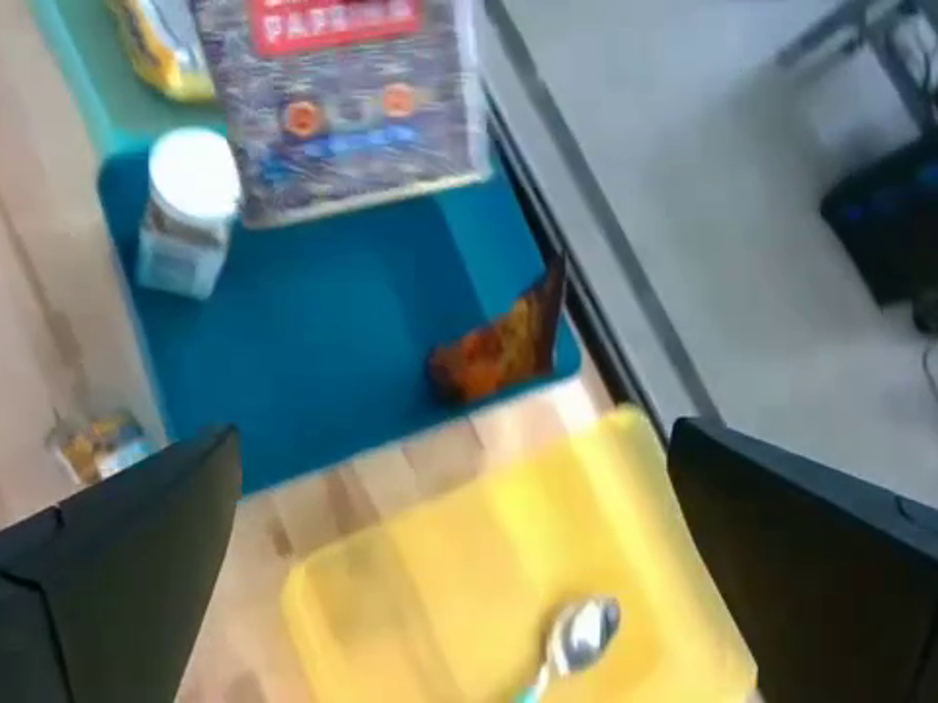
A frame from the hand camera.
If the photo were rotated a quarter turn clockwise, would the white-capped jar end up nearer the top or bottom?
top

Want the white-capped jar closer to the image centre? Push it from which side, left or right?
left

